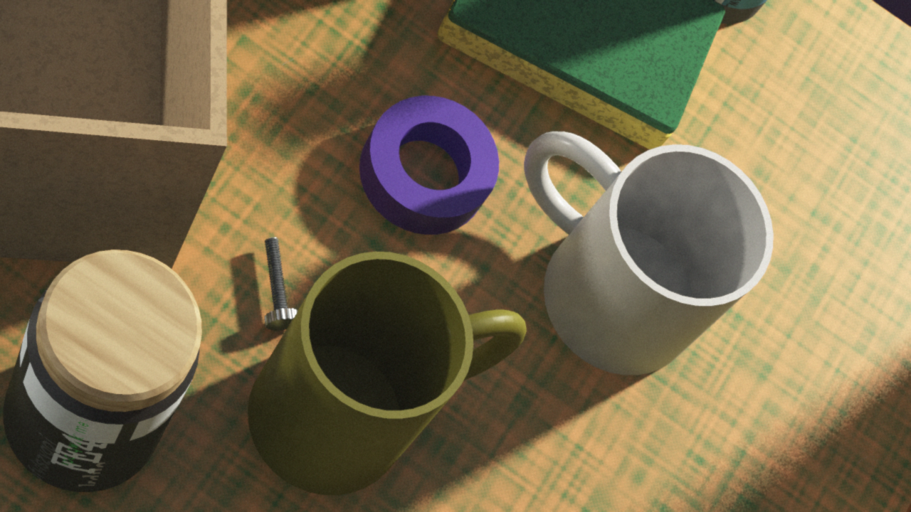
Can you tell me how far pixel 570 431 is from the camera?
0.939 m

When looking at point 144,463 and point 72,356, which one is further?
point 144,463

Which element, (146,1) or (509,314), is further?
(146,1)

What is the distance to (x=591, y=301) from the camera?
3.012 feet

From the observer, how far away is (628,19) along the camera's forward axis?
0.997 metres

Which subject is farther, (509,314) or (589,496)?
(589,496)

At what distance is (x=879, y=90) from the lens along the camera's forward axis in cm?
105.2

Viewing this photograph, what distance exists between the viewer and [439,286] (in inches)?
33.01

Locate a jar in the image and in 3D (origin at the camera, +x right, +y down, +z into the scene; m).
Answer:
(102, 370), at (-0.123, 0.040, 0.774)

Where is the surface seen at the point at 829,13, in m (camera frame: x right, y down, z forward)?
(0.178, -0.115, 1.061)

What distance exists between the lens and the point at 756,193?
0.911m

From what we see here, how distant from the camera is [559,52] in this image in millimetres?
980

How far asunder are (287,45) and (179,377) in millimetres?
233

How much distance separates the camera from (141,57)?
946 mm

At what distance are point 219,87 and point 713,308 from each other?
8.60 inches

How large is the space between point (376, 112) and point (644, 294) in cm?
15.9

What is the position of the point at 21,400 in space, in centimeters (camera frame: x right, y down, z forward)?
(-15.9, 5.3, 82.0)

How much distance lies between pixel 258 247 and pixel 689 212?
18.4cm
